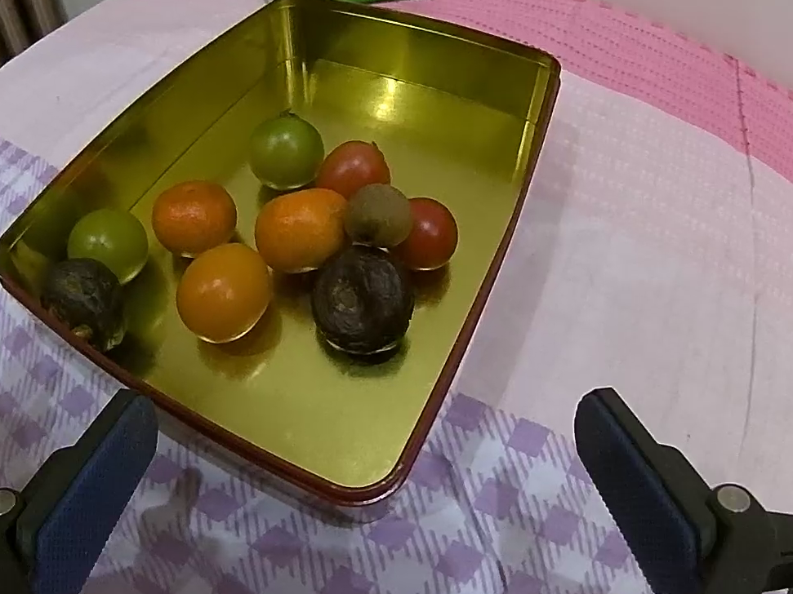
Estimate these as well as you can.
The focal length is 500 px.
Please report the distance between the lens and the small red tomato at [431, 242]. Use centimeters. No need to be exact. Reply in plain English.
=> In camera coordinates, the small red tomato at [431, 242] has a depth of 20 centimeters.
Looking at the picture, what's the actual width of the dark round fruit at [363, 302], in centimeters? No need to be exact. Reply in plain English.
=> For the dark round fruit at [363, 302], the width is 4 centimeters.
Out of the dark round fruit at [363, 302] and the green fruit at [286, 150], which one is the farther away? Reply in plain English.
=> Of the dark round fruit at [363, 302] and the green fruit at [286, 150], the camera is farther from the green fruit.
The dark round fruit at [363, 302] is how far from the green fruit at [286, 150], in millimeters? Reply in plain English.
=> The straight-line distance between the green fruit at [286, 150] and the dark round fruit at [363, 302] is 85 millimeters.
